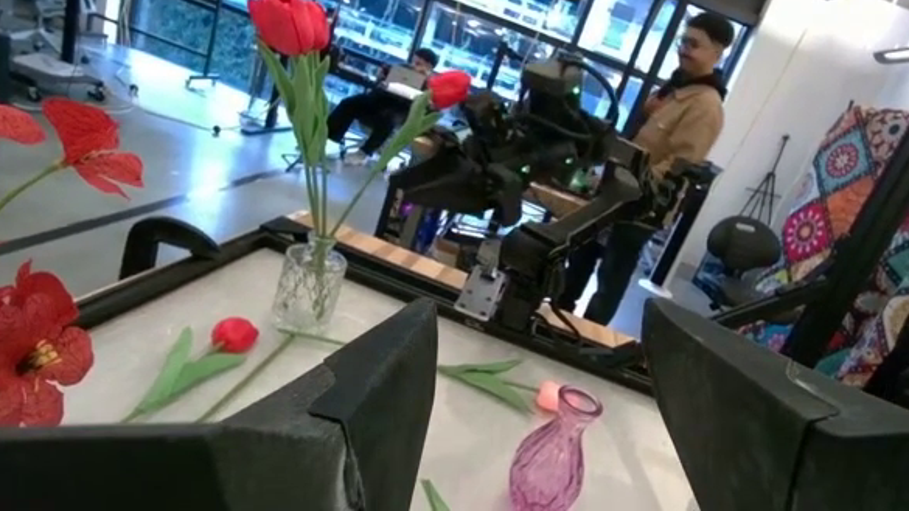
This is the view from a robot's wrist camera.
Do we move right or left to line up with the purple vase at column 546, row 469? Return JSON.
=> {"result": "right"}
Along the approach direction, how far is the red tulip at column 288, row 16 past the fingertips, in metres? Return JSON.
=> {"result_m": 0.336}
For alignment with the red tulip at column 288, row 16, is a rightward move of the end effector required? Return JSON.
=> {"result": false}
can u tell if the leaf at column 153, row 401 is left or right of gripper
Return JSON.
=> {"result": "left"}
